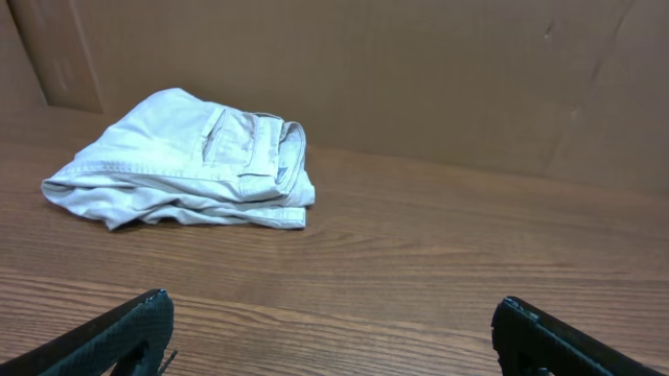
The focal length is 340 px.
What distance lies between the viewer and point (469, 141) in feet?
1.960

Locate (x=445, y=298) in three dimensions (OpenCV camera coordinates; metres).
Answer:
(0.109, 0.107, 0.333)

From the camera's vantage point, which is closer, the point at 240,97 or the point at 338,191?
the point at 338,191

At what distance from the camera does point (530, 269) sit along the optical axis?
39.0 cm

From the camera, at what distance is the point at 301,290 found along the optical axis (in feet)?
1.041

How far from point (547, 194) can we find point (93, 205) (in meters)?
0.646

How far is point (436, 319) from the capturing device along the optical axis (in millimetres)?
309

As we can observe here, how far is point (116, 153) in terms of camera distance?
38.2 centimetres

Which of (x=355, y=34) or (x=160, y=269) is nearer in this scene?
(x=160, y=269)

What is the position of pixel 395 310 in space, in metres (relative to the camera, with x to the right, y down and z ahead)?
(0.056, 0.111, 0.312)

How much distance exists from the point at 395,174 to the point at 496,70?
226 millimetres

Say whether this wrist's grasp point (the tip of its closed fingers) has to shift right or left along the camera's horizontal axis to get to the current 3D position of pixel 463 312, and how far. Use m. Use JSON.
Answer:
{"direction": "right", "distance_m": 0.123}

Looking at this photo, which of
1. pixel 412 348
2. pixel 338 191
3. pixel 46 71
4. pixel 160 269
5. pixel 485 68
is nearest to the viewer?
pixel 412 348

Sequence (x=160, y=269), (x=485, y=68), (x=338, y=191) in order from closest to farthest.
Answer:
(x=160, y=269) < (x=338, y=191) < (x=485, y=68)

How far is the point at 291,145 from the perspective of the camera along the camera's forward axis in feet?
1.703

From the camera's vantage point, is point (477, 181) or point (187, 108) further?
point (477, 181)

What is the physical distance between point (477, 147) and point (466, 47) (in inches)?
6.92

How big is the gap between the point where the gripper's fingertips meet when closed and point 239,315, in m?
0.217

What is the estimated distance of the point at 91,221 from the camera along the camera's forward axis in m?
0.357

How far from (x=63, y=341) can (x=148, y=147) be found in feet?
1.376

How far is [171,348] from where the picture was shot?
251 mm

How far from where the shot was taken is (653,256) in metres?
0.448

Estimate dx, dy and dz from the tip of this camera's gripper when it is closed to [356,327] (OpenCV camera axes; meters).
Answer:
(0.020, 0.084, 0.194)

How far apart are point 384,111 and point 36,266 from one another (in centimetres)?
48.8

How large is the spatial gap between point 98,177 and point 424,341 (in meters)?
0.370

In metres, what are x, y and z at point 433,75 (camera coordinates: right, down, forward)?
(0.156, -0.181, 0.538)

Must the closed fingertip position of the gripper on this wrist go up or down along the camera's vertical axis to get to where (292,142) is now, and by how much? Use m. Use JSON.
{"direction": "up", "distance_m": 0.106}
